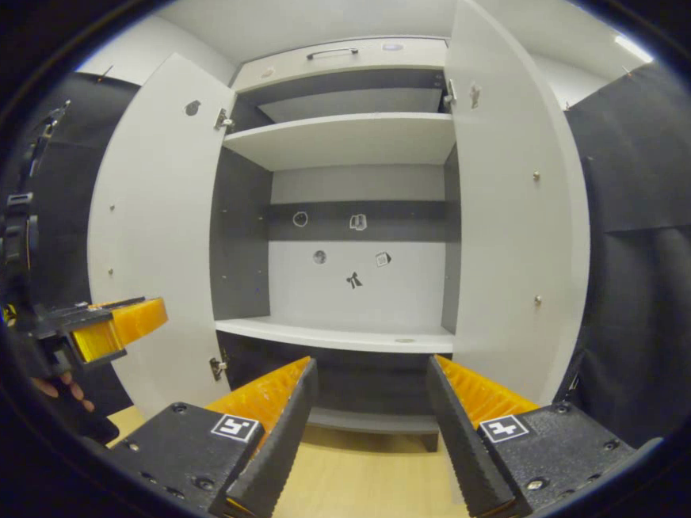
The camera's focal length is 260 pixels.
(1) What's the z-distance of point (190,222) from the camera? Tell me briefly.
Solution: Close to 26.2 centimeters.
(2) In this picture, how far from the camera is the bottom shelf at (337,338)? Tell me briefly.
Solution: About 27.4 centimeters.
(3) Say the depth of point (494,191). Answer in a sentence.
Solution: It's roughly 12.7 centimeters from the lens.
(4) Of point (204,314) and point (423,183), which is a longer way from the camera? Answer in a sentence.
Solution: Point (423,183) is the farther one.
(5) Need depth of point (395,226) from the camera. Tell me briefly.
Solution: Around 39.5 centimeters.
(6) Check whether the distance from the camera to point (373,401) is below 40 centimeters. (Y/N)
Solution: Y
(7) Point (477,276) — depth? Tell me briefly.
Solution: 16.3 centimeters.
